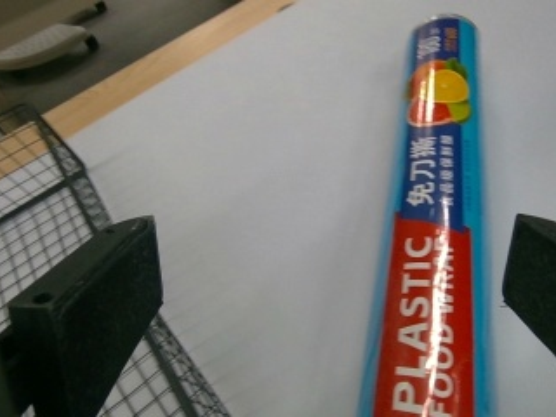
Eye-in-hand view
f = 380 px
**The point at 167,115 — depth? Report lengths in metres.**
0.362 metres, roughly.

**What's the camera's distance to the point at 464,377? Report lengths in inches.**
Somewhere near 6.3 inches.

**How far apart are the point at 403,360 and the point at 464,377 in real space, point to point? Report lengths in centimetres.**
Looks like 2.6 centimetres.

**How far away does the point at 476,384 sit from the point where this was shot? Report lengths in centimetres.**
It's 16.0 centimetres away.

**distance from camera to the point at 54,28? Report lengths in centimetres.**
Somewhere near 153.0 centimetres.

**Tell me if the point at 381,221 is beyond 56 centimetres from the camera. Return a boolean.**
false

